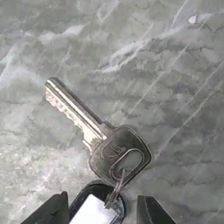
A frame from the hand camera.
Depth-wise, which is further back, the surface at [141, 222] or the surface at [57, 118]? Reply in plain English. Of the pair the surface at [141, 222] and the surface at [57, 118], the one farther out is the surface at [57, 118].
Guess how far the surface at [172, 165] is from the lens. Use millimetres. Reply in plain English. The surface at [172, 165] lies at roughly 168 mm from the camera.
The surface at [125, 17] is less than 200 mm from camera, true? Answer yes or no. yes
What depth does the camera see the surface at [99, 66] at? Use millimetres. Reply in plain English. The depth at the surface at [99, 66] is 167 mm.
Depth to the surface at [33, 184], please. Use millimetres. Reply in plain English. The camera sees the surface at [33, 184] at a depth of 181 mm.
